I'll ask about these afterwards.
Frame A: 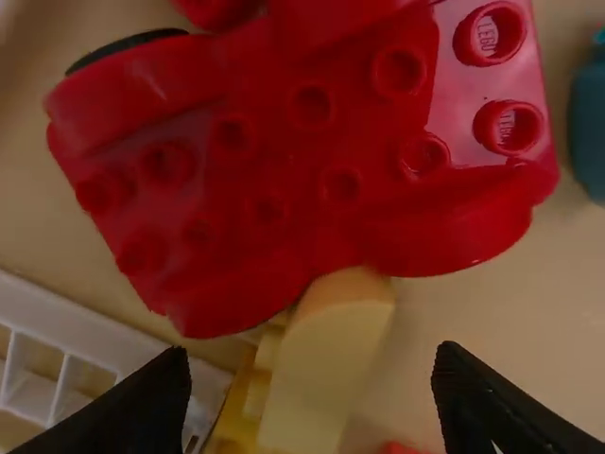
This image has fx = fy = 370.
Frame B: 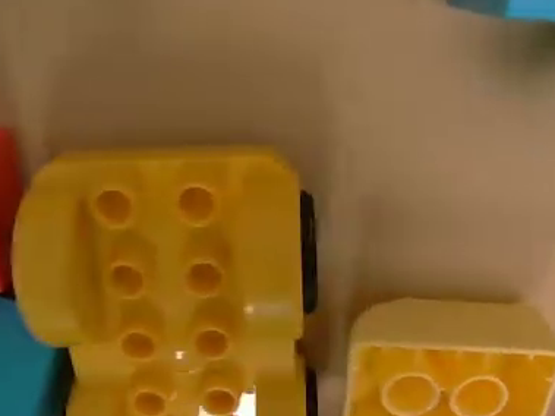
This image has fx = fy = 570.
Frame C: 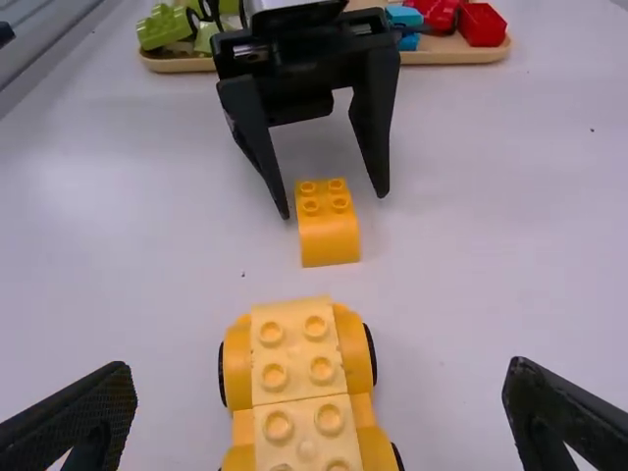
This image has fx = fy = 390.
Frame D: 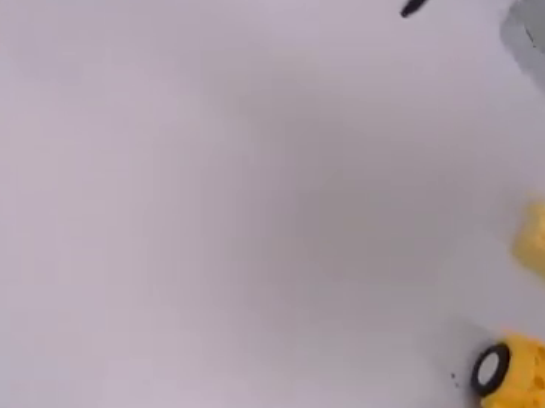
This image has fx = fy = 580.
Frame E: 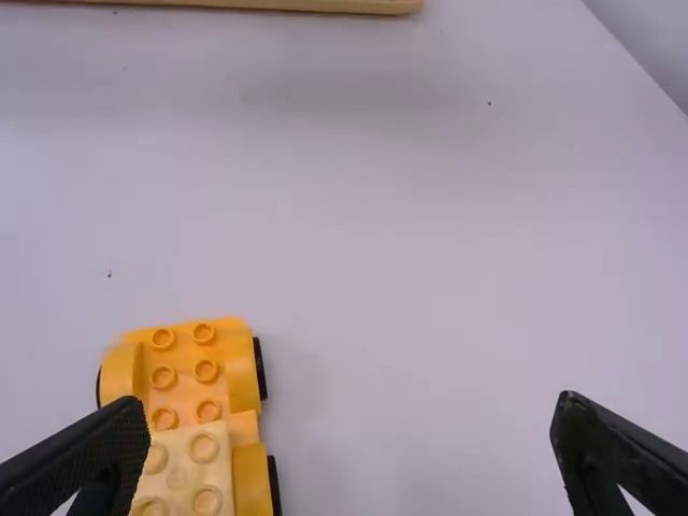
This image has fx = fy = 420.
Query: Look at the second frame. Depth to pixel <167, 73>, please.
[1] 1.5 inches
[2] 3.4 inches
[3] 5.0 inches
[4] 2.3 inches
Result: 3
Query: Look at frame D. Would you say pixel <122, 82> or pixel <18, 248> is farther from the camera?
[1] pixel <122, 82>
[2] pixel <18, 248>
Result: 1
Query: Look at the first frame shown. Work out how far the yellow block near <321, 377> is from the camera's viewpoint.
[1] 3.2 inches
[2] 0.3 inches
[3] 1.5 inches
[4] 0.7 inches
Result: 1
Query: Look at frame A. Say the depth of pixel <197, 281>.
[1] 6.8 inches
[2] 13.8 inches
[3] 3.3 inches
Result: 3
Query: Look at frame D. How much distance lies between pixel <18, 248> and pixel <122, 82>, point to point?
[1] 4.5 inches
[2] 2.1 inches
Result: 1
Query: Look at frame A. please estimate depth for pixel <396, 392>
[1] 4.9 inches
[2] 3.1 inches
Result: 1
